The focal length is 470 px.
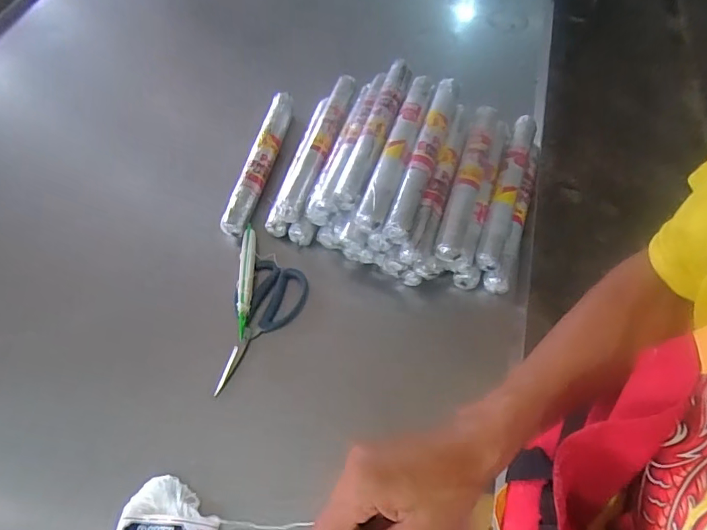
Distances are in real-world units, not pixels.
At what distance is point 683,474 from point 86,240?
0.814 meters

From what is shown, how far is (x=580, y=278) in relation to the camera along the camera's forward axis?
183.5cm

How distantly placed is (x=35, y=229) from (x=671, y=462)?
86.9 cm

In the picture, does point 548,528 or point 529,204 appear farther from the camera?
point 529,204

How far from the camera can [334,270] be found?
2.257ft

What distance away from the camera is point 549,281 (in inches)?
71.19

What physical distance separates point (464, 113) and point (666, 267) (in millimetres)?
430

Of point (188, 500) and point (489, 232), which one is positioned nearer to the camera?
point (188, 500)

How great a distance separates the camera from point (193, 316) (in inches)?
29.07

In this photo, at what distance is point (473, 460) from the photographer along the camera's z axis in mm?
311

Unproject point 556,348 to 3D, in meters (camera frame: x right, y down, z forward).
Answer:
(0.160, 0.066, 0.357)

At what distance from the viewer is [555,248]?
5.890 feet

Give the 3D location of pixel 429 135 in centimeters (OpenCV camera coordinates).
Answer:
(10.5, -17.8, 63.9)

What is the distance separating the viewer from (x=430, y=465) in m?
0.308

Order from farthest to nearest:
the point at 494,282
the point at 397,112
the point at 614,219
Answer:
1. the point at 614,219
2. the point at 397,112
3. the point at 494,282

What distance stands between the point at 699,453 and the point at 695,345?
0.068 metres

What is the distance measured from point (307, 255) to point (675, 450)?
50.9 centimetres

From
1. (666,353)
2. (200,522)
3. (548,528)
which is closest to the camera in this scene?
(666,353)

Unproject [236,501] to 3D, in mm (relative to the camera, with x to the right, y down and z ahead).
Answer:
(-130, 265, 530)

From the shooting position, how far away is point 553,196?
1774 millimetres

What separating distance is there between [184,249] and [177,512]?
15.77 inches

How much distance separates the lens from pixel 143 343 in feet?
2.390

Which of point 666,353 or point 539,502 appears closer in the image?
point 666,353
